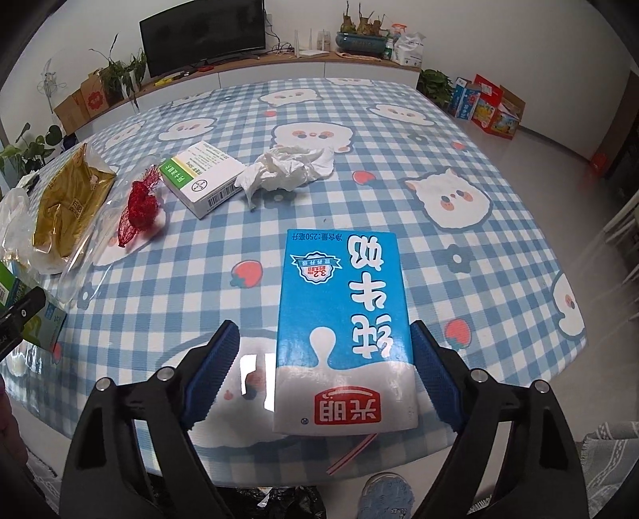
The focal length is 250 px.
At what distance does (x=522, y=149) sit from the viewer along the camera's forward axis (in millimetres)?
1402

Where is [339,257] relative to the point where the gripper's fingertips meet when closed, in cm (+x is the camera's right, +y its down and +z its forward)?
(0.6, -3.8, 0.1)

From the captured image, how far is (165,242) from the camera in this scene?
0.182 m

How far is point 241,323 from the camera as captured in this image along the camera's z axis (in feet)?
0.496

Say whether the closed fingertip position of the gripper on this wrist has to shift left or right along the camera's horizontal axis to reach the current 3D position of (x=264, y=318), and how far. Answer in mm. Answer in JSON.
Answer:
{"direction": "left", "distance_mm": 41}

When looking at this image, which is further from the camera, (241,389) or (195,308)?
(195,308)

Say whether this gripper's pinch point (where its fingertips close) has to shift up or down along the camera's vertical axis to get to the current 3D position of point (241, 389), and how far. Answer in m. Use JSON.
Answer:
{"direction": "down", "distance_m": 0.042}

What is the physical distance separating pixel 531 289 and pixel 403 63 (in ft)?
4.824

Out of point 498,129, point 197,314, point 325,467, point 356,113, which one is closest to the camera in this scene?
point 325,467

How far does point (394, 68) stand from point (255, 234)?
144.9 centimetres

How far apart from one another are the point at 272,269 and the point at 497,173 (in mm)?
321

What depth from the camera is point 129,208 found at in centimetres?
17.5

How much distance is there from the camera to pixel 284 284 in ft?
0.397

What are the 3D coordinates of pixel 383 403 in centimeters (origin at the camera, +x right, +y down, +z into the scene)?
(2.5, 6.2, 9.2)

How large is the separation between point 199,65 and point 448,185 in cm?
154.9

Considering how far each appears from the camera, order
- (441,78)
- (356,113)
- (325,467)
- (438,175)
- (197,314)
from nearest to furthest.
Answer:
(325,467) < (197,314) < (438,175) < (356,113) < (441,78)

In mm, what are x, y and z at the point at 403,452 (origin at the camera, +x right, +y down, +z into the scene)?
(47, 117, 110)

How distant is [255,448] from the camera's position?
0.109 meters

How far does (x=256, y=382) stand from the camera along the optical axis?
13.1 cm

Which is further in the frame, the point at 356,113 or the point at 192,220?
the point at 356,113

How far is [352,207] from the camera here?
8.26 inches

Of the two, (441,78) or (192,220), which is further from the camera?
(441,78)

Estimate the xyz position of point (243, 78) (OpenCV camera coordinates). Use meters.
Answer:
(-0.440, -0.965, 0.992)

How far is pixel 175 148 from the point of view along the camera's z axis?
265 millimetres

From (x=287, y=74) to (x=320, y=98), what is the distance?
1008 millimetres

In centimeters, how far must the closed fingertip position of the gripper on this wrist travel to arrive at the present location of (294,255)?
4.3
